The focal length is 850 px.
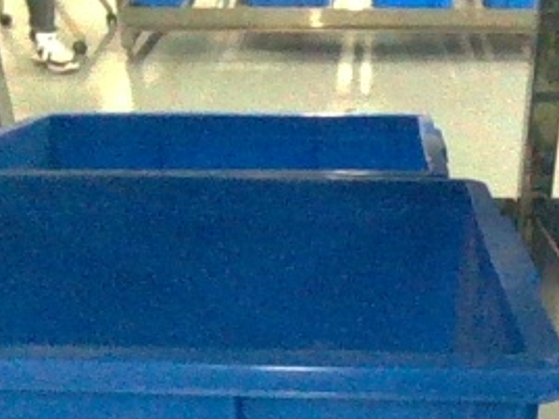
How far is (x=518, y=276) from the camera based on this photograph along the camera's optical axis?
43.5 cm

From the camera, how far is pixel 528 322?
1.238 feet

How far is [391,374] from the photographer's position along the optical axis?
323 mm

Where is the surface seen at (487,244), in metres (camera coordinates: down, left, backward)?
(0.021, -0.123, -0.490)

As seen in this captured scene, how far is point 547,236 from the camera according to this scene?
0.909 metres

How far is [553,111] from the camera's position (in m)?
0.933

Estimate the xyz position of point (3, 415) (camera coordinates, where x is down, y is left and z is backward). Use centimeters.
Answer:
(8.8, 11.6, -37.1)

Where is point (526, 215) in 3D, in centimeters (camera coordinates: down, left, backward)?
(0.7, -29.0, -96.5)

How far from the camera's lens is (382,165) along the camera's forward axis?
94.3cm

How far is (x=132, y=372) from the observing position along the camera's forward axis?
13.28 inches

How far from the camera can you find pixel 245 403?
0.352m

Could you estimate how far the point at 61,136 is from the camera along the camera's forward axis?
3.381 ft
